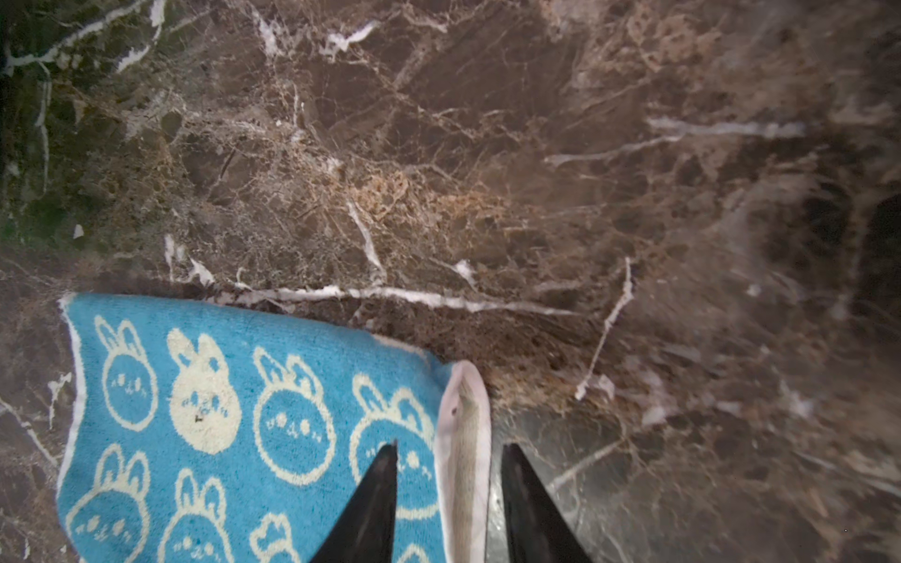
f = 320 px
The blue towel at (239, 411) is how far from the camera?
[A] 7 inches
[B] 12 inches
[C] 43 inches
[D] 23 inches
[A] 7 inches
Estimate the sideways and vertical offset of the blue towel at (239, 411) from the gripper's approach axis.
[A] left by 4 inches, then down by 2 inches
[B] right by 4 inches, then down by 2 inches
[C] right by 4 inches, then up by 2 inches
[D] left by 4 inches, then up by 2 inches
[A] left by 4 inches, then down by 2 inches
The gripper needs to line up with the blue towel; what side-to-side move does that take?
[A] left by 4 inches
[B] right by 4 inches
[A] left by 4 inches
